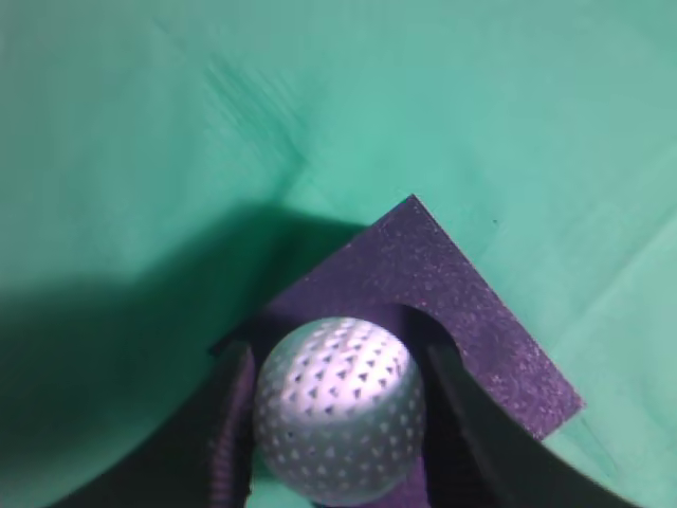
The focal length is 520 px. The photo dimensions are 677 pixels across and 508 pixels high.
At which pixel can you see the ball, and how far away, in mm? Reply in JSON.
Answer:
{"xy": [340, 406], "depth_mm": 101}

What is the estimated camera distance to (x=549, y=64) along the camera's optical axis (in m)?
0.27

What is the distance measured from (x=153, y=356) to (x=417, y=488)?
0.489 feet

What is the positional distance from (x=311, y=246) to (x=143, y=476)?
187 mm

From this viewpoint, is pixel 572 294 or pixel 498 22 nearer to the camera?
pixel 572 294

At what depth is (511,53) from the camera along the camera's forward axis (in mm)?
272

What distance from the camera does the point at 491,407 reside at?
8.4 cm

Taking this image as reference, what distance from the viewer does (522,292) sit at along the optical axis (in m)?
0.25

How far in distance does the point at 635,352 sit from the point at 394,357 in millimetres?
180

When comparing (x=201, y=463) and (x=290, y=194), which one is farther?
(x=290, y=194)

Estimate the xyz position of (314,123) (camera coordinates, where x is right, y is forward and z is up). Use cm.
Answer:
(-1.4, 26.9, 5.8)

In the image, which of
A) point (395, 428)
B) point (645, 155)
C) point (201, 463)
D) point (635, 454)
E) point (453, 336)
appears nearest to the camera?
point (201, 463)

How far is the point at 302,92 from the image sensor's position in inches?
10.74

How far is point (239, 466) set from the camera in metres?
0.08

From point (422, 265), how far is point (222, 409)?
96 mm

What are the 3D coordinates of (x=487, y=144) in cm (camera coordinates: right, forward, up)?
(7.4, 26.2, 4.6)

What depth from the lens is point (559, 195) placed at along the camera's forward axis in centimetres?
25.6

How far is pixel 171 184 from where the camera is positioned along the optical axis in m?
0.27
